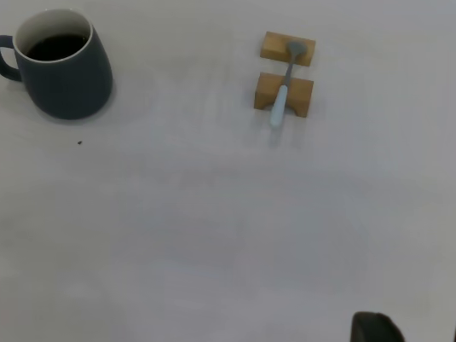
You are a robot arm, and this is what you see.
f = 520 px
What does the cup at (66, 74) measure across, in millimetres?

91 millimetres

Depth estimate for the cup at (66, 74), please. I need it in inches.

20.5 inches

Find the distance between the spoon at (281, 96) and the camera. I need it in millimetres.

549 millimetres

